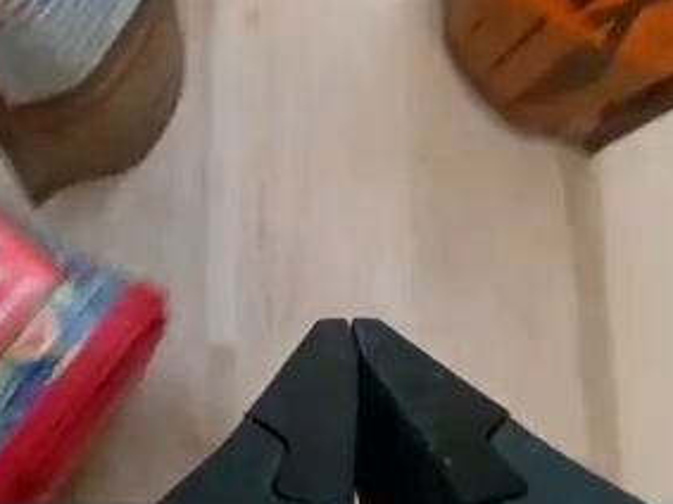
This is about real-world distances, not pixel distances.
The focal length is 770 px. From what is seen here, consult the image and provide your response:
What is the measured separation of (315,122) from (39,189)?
0.071 m

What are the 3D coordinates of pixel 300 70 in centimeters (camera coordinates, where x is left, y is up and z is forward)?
(1.0, 4.7, 19.8)

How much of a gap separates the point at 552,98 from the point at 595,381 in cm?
7.2

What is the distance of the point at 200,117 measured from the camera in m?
0.186

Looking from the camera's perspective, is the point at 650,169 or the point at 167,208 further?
the point at 650,169

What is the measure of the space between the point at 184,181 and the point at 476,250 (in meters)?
0.076

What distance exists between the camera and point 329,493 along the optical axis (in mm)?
62

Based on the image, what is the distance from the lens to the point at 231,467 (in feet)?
0.214

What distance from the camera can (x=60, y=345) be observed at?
0.338ft

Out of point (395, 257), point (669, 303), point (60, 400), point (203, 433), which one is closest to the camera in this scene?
point (60, 400)

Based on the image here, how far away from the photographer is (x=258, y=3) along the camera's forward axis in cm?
19.9

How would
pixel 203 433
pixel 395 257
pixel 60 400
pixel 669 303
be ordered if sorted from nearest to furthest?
1. pixel 60 400
2. pixel 203 433
3. pixel 395 257
4. pixel 669 303

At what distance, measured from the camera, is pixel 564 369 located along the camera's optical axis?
199mm

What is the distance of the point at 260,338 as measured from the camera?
0.177m

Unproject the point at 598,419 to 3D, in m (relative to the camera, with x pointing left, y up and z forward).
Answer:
(-0.065, -0.042, 0.198)

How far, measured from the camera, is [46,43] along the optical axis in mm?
113

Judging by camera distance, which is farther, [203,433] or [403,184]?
[403,184]

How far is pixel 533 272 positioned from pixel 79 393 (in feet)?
0.434

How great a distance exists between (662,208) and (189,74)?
0.440 ft

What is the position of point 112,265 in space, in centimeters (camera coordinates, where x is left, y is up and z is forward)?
(5.1, -0.3, 17.1)

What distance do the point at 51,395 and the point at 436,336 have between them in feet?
0.357

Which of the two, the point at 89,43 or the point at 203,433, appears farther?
the point at 203,433

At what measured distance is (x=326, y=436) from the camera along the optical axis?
7.1cm
